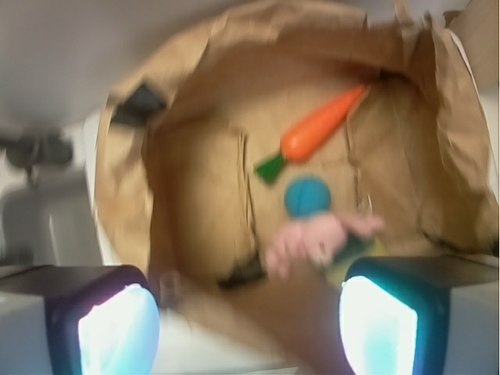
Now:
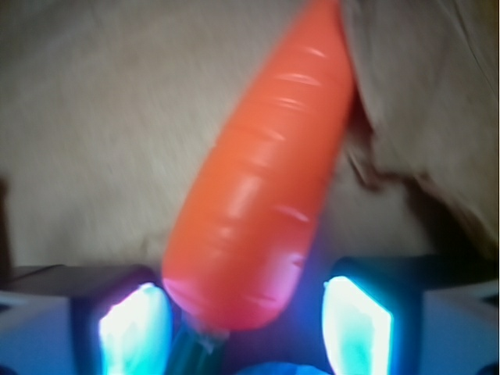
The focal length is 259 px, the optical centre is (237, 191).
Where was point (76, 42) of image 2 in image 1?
[281, 101]
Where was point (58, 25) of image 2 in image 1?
[276, 94]
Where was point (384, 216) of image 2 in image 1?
[356, 177]
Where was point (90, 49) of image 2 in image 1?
[284, 105]
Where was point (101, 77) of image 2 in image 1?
[286, 115]
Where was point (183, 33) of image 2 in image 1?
[314, 108]
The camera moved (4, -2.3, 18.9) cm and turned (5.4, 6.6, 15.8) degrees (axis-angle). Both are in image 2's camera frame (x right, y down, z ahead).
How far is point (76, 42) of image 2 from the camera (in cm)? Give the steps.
Match in image 1: (281, 101)
Lens distortion: too large to triangulate
Depth by eye ≈ 7.4 cm
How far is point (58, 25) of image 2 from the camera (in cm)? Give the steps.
Match in image 1: (276, 94)
Lens distortion: too large to triangulate
Depth by eye ≈ 7.3 cm
